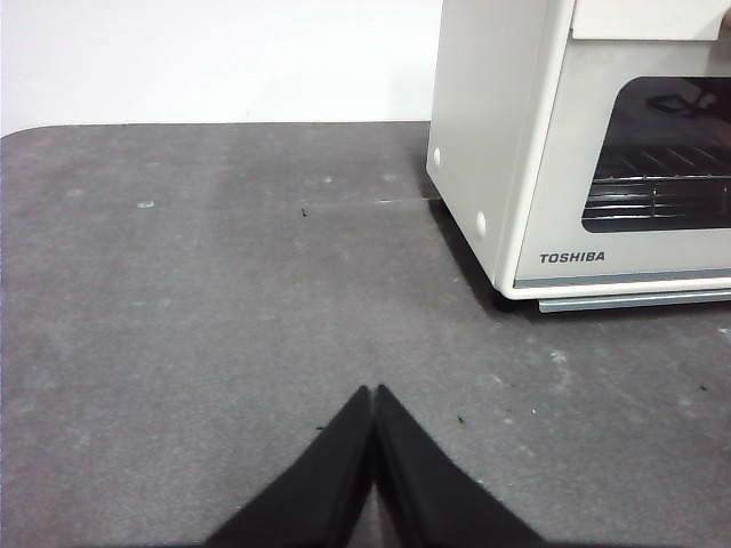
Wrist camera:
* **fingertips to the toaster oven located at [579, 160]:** 4.2 inches right, 1.2 inches up and 6.8 inches forward.
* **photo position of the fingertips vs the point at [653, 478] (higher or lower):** Higher.
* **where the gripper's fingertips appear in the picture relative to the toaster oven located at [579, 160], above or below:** Below.
